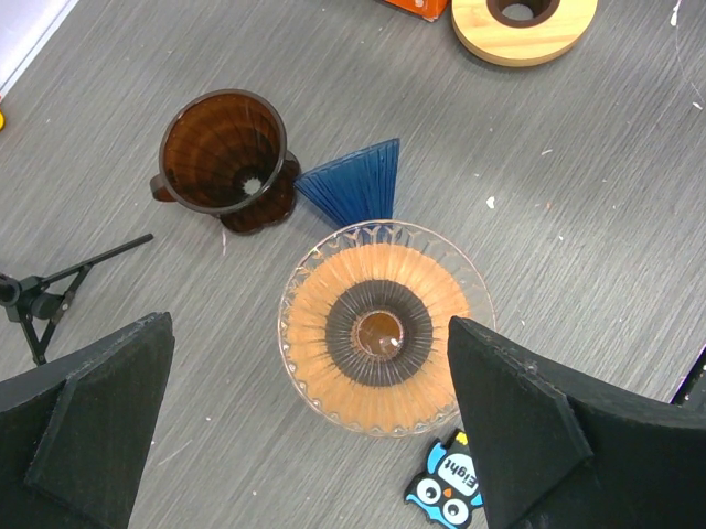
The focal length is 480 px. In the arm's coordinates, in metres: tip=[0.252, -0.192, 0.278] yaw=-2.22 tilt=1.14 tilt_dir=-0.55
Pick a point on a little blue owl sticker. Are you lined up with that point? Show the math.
Little blue owl sticker: pixel (445, 495)
Going straight down, the gripper lands at: (352, 351)
Error right in the image: about 0.050 m
Error up in the image: about -0.095 m
Image right, in the arm's axes = (cos(yaw), sin(yaw)) = (cos(-2.22), sin(-2.22)) = (-0.605, -0.797)
Image up, in the arm's axes = (-sin(yaw), cos(yaw)) = (0.797, -0.605)
Move = error right * image right + error up * image up = 0.050 * (-0.605, -0.797) + (-0.095) * (0.797, -0.605) = (-0.106, 0.018) m
Target = tip + move = (0.252, -0.192) + (-0.106, 0.018) = (0.146, -0.174) m
Distance to move = sqrt((-0.106)^2 + 0.018^2) = 0.108 m
Lined up (within 0.02 m)? 0.108 >= 0.02, so no
